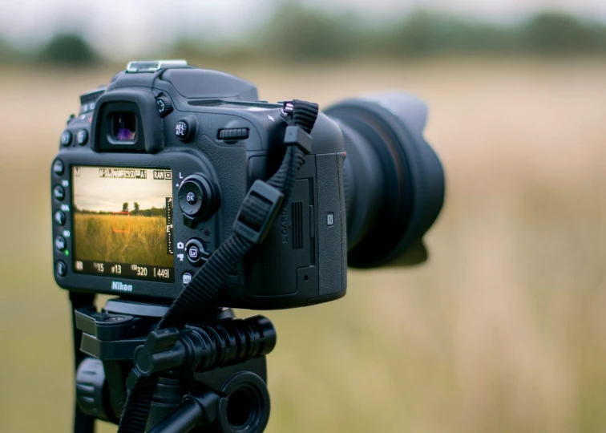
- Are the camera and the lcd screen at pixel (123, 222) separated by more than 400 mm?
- Yes.
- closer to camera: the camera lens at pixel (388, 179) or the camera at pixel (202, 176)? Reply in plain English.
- The camera is nearer the lens.
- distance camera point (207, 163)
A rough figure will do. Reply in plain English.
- I'd say 520 mm.
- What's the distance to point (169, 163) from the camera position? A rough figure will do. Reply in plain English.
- About 528 mm.
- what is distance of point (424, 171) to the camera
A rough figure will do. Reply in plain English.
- Close to 675 mm.
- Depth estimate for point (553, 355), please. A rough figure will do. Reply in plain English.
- 913 mm, roughly.
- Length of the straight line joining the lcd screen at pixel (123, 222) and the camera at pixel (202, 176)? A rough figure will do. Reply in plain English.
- Straight line: 55 mm.
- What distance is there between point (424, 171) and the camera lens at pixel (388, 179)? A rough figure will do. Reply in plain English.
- Around 20 mm.
